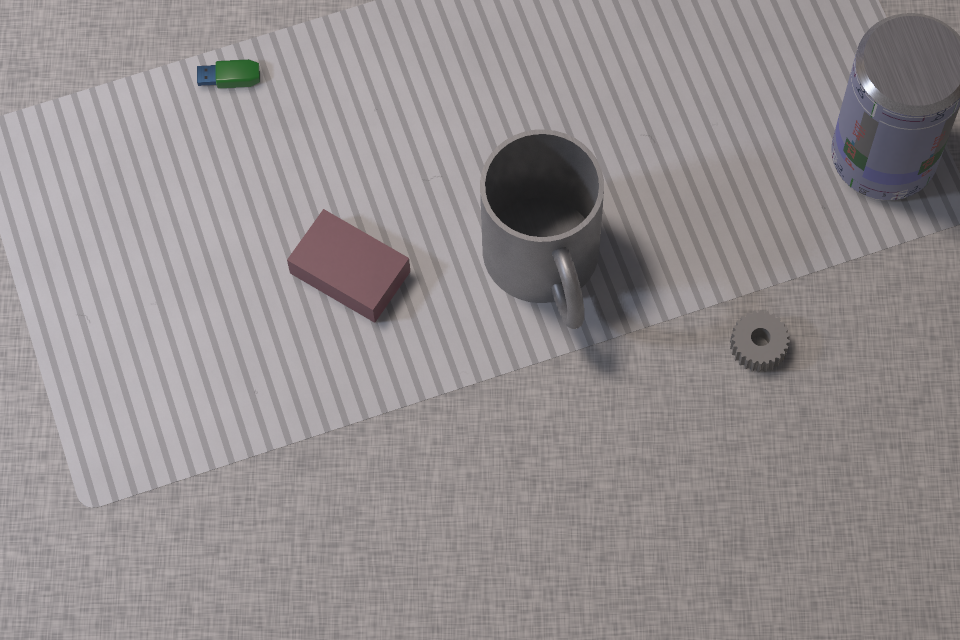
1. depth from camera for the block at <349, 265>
141 cm
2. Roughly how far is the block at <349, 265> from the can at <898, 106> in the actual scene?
34 cm
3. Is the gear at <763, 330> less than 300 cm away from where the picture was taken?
yes
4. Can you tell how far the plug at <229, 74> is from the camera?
147 cm
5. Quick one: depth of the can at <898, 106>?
133 cm
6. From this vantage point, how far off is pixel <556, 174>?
141 cm
